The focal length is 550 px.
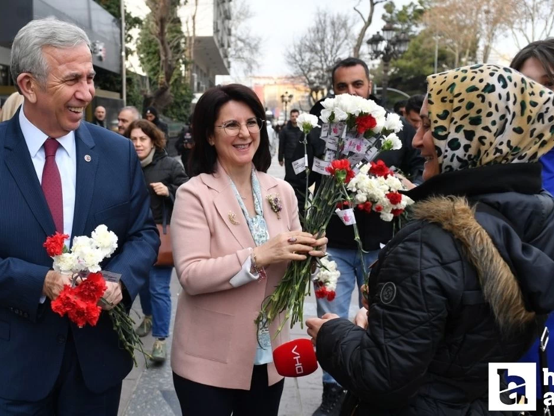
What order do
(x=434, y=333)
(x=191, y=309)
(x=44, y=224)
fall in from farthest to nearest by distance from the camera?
(x=191, y=309), (x=44, y=224), (x=434, y=333)

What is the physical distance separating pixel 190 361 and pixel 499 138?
145cm

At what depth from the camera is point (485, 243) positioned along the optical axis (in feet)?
4.74

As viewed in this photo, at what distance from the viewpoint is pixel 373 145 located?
2.30 m

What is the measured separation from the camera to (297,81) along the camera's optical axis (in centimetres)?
5797

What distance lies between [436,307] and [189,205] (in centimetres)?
118

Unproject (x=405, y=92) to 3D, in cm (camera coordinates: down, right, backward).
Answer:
(-922, 1023, -4429)

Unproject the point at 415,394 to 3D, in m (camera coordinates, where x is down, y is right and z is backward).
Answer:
(0.52, 0.39, -1.56)

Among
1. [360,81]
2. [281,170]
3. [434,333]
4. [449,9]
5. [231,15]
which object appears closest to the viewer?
[434,333]

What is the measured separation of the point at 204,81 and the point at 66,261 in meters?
60.8

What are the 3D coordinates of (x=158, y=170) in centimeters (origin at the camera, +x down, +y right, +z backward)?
(-33, -103, -479)

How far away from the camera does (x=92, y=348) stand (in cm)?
206

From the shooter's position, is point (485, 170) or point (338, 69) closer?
point (485, 170)

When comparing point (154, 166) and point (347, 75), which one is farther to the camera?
point (154, 166)

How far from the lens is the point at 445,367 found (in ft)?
5.04

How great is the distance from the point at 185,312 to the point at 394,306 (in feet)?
3.62

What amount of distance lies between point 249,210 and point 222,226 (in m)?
0.18

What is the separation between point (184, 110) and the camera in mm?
32715

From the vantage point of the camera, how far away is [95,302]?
180 centimetres

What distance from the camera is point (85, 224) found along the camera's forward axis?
2038 millimetres

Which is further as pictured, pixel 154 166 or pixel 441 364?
pixel 154 166

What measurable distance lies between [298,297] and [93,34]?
1511cm

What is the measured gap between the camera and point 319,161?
2262 millimetres
